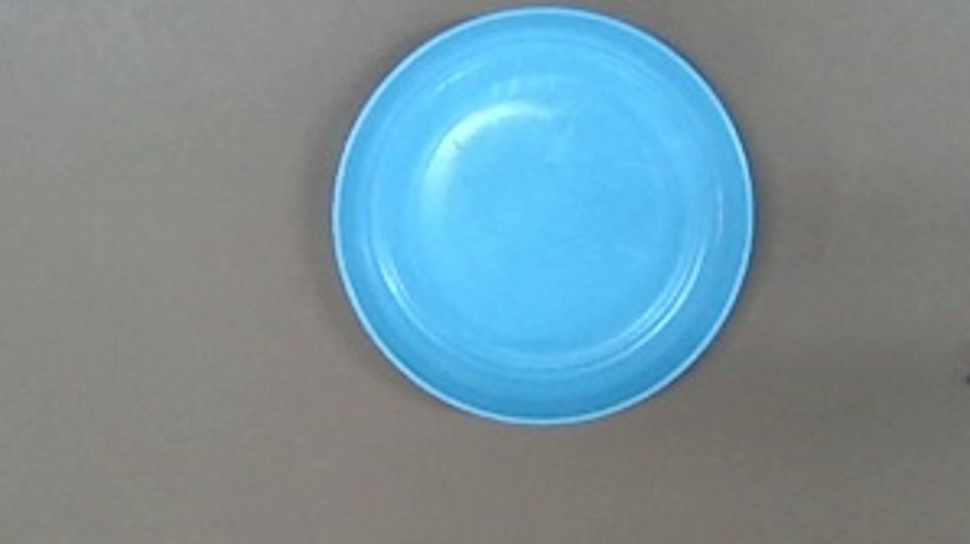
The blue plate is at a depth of 0.62 m.
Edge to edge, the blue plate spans 0.20 m.
